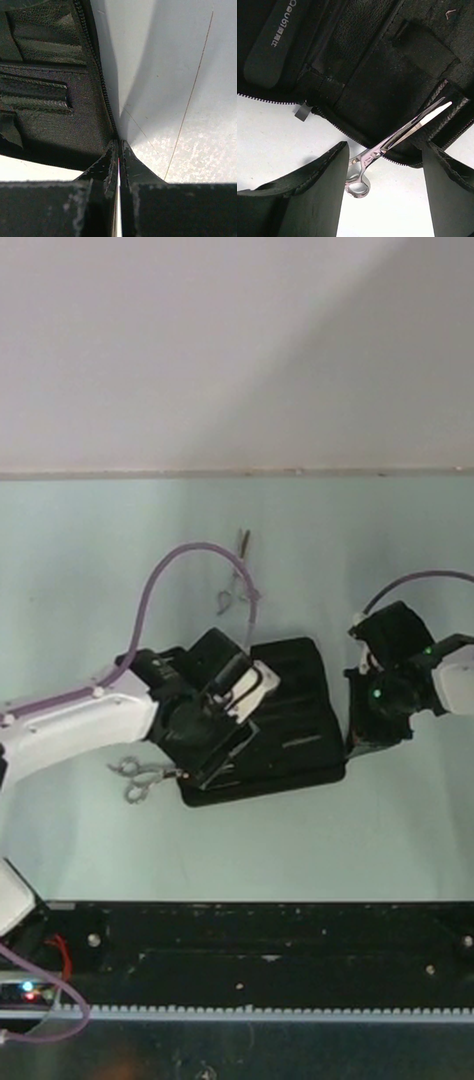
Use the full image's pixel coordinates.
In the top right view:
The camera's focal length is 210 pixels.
1. Sideways distance, fingertips to the black comb at x=270, y=44 (cm)? A rough figure will do.
7 cm to the left
2. How distant is the case at x=383, y=93 from the gripper fingertips (cm)? A rough figure will do.
4 cm
3. Measured only along the gripper's pointing direction, how far away from the fingertips is the black comb at x=270, y=44 (cm)? A rough figure will do.
3 cm
